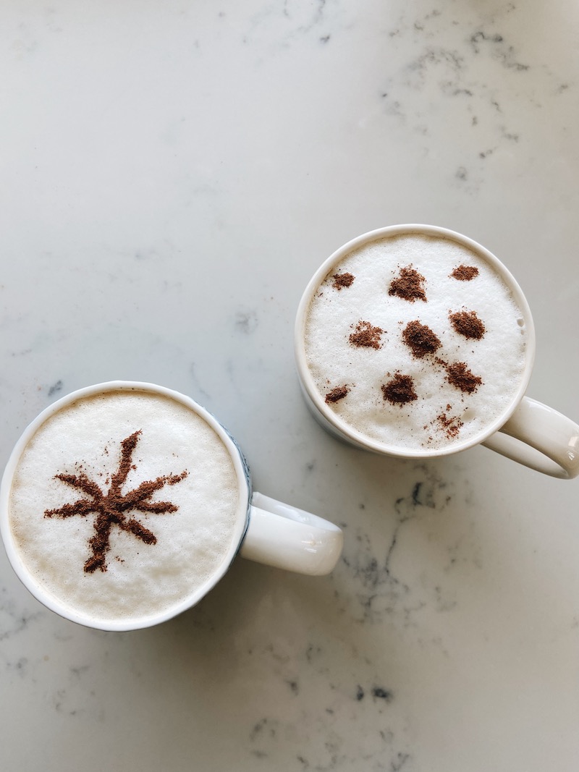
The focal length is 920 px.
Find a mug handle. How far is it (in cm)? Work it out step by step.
Position in the image: (290, 538)
Endpoints: (249, 522), (339, 556)
Apparent size = sqrt((339 - 249)**2 + (556 - 522)**2) = 96 px
Actual size ~ 3.3 cm
Depth = focal length * actual size / apparent size = 920 * 3.3 / 96 = 31.6 cm
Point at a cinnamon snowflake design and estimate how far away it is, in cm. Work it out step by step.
Position in the image: (115, 505)
Endpoints: (84, 565), (186, 472)
Apparent size = sqrt((186 - 84)**2 + (565 - 472)**2) = 138 px
Actual size ~ 4.7 cm
Depth = focal length * actual size / apparent size = 920 * 4.7 / 138 = 31.3 cm
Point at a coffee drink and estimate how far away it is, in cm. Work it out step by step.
Position in the image: (124, 506)
Endpoints: (57, 601), (192, 409)
Apparent size = sqrt((192 - 57)**2 + (601 - 409)**2) = 235 px
Actual size ~ 8.2 cm
Depth = focal length * actual size / apparent size = 920 * 8.2 / 235 = 32.1 cm
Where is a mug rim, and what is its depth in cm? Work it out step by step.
Position in the image: (338, 420)
Endpoints: (322, 425), (496, 257)
Apparent size = sqrt((496 - 322)**2 + (425 - 257)**2) = 242 px
Actual size ~ 8.6 cm
Depth = focal length * actual size / apparent size = 920 * 8.6 / 242 = 32.7 cm
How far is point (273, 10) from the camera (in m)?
0.40
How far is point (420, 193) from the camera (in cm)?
39.6
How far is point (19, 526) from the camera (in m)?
0.32
